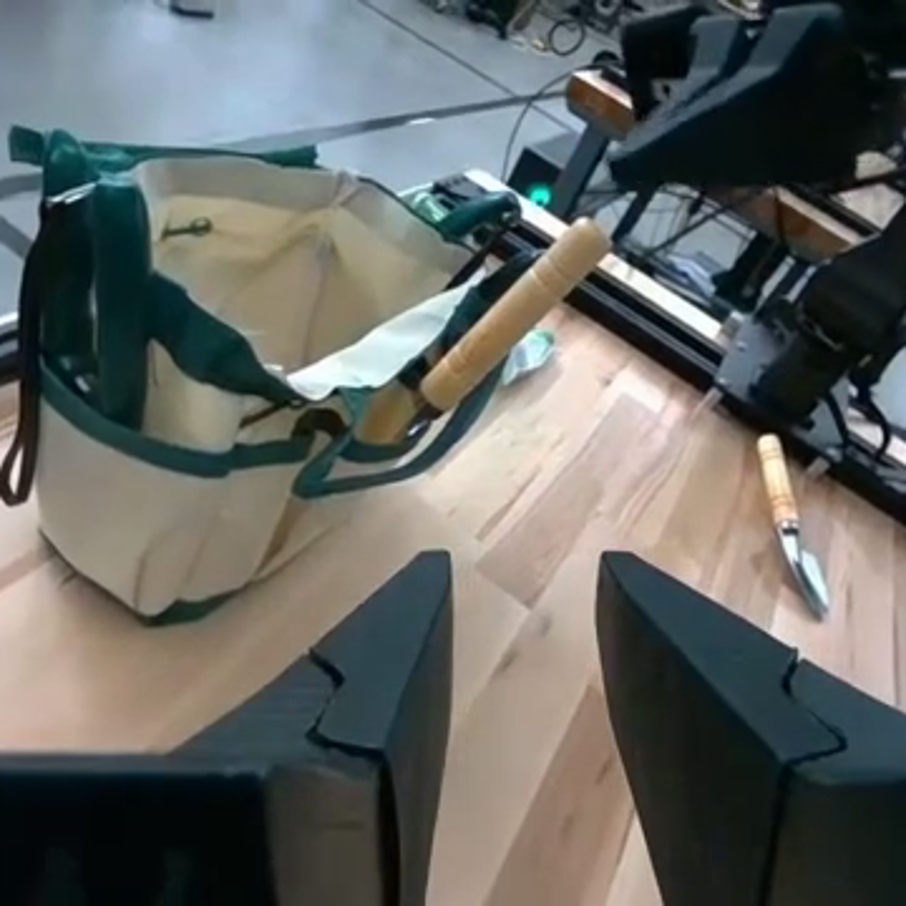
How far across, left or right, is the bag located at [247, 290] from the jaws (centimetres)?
left 11.5 cm
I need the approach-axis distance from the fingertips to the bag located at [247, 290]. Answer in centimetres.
32.5 cm
